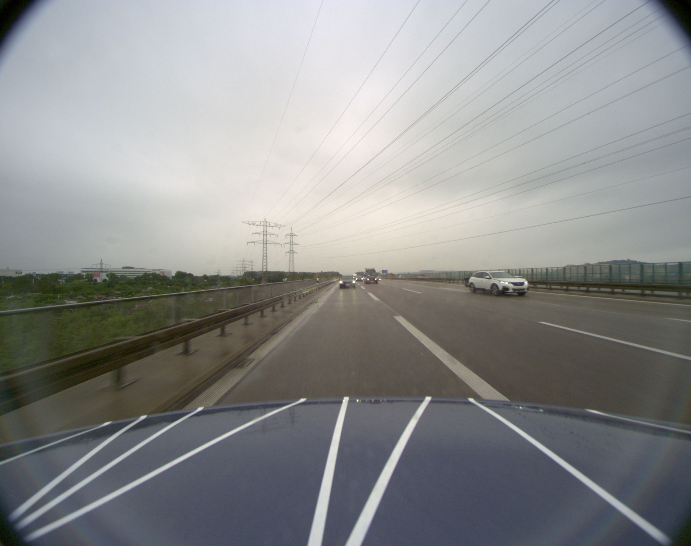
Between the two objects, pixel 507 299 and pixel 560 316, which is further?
pixel 507 299

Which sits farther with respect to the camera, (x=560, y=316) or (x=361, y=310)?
(x=361, y=310)

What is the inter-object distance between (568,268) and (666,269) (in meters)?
11.8

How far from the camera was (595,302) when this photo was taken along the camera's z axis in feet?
36.4

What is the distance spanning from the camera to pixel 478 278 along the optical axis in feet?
57.4

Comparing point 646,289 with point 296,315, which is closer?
point 296,315

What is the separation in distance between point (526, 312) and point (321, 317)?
7.72 metres

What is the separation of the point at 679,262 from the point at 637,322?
32152 mm

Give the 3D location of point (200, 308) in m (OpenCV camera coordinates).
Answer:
(-3.89, 0.88, 6.45)

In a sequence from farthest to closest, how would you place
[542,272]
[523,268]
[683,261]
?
[523,268] > [542,272] > [683,261]

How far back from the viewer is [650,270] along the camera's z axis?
2765 cm

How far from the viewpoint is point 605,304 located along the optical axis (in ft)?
34.4

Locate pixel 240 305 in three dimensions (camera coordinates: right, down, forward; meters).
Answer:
(-3.87, 1.10, 8.87)

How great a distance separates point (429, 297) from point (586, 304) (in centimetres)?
716

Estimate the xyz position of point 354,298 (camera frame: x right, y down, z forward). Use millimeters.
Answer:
(518, 1509, 16044)

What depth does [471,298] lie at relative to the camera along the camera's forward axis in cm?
1409

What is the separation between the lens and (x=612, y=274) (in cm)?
3184

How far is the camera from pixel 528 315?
839 centimetres

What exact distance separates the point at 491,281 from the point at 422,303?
766cm

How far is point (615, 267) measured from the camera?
1222 inches

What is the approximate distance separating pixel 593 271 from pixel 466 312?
3895cm

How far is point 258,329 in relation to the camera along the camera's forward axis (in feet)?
23.6

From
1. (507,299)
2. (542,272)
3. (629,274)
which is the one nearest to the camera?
(507,299)
